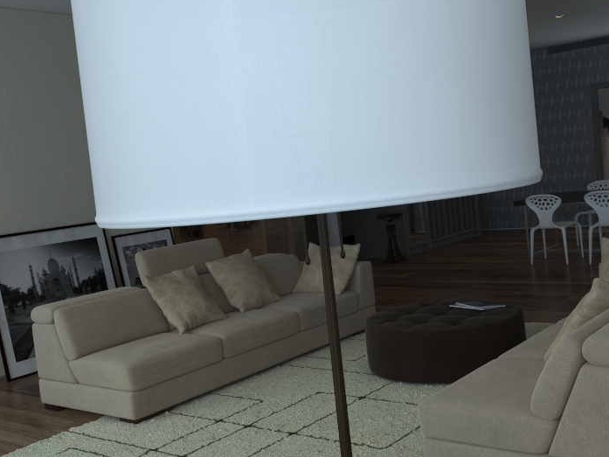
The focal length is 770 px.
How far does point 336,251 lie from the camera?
6480 mm

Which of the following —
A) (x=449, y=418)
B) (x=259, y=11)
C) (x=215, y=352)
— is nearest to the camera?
(x=259, y=11)

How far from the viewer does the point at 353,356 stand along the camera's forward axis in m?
5.68

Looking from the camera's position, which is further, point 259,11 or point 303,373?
point 303,373

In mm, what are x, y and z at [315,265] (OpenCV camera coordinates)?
(95, 305, 6461)

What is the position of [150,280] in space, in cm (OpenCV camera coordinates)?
(-107, 36, 543)

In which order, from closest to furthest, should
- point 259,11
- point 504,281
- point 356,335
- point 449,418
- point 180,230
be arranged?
point 259,11, point 449,418, point 356,335, point 504,281, point 180,230

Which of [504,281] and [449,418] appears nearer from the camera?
[449,418]

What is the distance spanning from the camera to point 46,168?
6.68 m

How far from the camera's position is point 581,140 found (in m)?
12.5

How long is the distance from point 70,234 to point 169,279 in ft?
5.51

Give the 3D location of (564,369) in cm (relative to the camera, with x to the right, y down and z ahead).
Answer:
(97, 52, 287)

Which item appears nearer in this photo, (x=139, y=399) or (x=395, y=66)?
(x=395, y=66)

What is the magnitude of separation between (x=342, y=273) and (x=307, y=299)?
401mm

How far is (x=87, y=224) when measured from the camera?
695 centimetres

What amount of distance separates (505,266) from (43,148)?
542 centimetres

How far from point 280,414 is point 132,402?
876 millimetres

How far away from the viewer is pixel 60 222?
6769mm

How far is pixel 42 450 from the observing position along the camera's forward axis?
4.34 meters

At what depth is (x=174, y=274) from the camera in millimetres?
5642

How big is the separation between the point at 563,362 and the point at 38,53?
5.36m

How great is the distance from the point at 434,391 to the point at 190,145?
12.9ft

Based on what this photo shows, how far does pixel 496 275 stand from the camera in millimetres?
8658
